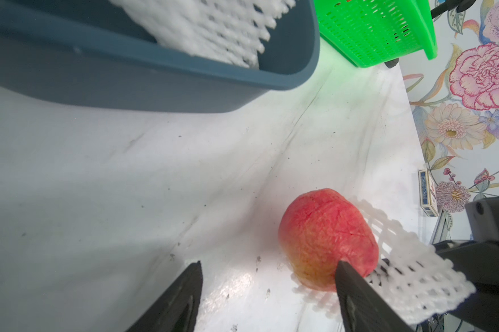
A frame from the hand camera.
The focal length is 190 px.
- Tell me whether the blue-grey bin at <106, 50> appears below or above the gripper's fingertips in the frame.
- The blue-grey bin at <106, 50> appears above the gripper's fingertips in the frame.
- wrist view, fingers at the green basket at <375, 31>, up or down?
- Should be up.
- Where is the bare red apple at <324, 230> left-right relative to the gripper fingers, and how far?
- Should be 2.7 centimetres to the right.
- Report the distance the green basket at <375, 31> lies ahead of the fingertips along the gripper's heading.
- Approximately 21.2 centimetres.
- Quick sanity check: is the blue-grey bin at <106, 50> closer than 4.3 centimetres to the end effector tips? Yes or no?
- no
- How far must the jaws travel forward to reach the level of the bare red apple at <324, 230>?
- 0.8 centimetres along the approach axis.
